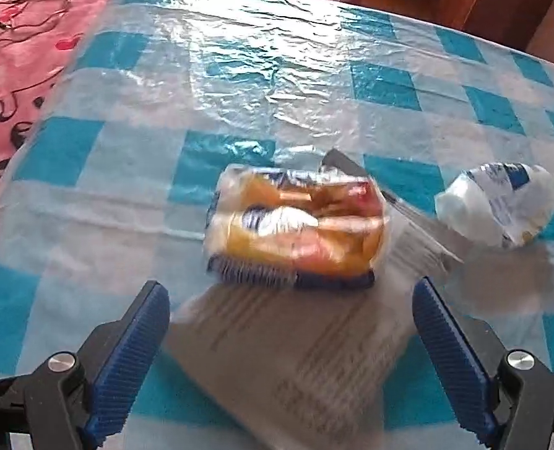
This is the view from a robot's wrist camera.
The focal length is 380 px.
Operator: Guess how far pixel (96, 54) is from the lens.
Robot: 0.260 m.
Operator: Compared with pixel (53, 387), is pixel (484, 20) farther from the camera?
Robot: Yes.
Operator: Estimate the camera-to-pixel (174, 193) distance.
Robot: 0.203 m.
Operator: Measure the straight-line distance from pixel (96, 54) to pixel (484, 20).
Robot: 1.495 m.
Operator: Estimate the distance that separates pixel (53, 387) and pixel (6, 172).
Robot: 0.201 m.
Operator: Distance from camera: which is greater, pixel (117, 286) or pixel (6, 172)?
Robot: Pixel (6, 172).
